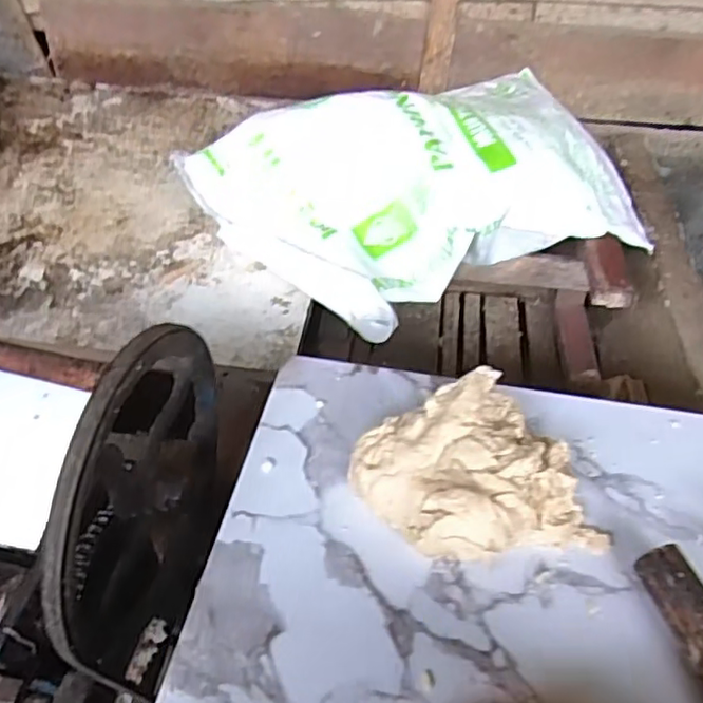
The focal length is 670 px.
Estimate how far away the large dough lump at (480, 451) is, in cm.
50.3
